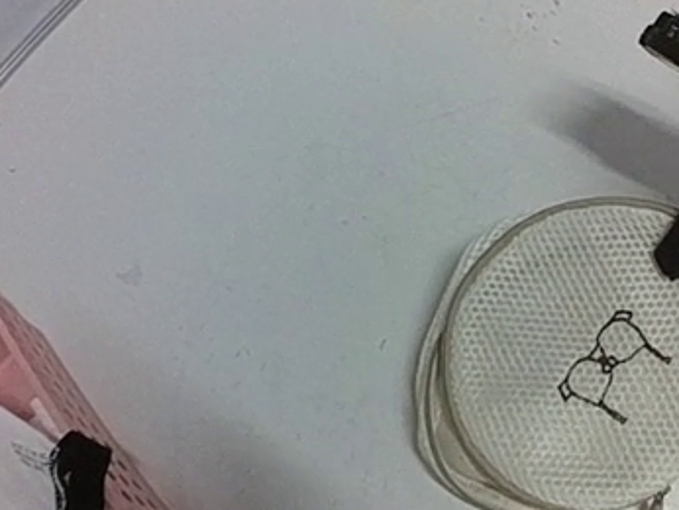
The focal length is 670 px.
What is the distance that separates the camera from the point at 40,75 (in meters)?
0.56

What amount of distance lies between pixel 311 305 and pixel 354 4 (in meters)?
0.25

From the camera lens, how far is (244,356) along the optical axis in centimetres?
39.6

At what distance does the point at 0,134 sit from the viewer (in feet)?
1.76

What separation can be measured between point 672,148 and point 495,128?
4.66 inches

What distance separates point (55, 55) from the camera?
0.57 meters

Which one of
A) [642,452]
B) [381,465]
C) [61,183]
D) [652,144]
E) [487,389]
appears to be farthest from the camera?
[61,183]

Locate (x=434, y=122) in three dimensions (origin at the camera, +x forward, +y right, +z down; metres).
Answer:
(0.440, 0.063, -0.089)

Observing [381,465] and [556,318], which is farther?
[381,465]

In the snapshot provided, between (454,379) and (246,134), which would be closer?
(454,379)

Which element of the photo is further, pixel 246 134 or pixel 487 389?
pixel 246 134

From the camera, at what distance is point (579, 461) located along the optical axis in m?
0.28

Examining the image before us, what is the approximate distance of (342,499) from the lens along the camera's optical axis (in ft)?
1.14

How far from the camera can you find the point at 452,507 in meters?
0.33

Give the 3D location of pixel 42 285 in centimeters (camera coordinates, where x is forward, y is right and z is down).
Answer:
(45.3, -21.5, 2.2)

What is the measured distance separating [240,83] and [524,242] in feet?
0.87

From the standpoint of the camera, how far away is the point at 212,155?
0.47 meters

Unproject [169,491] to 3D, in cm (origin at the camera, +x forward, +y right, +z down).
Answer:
(36.9, -10.1, 13.7)

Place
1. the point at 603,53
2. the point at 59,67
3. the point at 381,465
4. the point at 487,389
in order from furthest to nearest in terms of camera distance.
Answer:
1. the point at 59,67
2. the point at 603,53
3. the point at 381,465
4. the point at 487,389

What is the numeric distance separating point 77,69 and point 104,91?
0.05m

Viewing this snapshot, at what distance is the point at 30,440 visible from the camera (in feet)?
1.00

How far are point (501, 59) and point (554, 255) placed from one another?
0.19 meters

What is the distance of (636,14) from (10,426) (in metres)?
0.49
